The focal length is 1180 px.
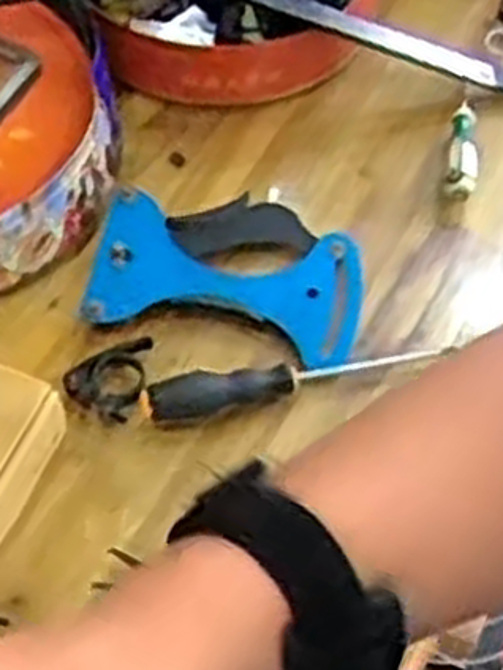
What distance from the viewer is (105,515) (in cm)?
77.3

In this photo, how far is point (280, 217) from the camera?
0.890m

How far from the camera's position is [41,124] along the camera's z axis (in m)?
0.866

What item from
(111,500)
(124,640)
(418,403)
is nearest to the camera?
(124,640)

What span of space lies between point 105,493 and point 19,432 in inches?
2.88

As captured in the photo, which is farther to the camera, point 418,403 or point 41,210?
point 41,210

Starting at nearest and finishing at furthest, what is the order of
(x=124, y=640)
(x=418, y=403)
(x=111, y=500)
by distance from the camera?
1. (x=124, y=640)
2. (x=418, y=403)
3. (x=111, y=500)

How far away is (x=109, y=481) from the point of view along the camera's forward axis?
2.587 feet

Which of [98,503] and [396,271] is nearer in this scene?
[98,503]

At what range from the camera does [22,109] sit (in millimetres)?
871

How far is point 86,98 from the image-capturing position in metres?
0.886

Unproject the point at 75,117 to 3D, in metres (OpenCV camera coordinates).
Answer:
(-0.131, -0.161, 0.876)

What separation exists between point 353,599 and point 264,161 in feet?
2.382

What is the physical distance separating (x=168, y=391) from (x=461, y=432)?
482 mm

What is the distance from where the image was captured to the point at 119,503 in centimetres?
77.7

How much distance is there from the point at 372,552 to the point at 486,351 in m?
0.079

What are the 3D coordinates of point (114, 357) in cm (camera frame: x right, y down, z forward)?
(-9.7, 1.6, 83.6)

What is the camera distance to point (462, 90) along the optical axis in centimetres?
97.9

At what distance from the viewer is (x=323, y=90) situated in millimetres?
972

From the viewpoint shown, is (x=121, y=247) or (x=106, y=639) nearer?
(x=106, y=639)

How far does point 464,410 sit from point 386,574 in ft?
0.181

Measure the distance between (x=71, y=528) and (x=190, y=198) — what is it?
310 millimetres

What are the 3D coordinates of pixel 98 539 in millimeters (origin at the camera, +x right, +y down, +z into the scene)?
(-99, 133, 763)
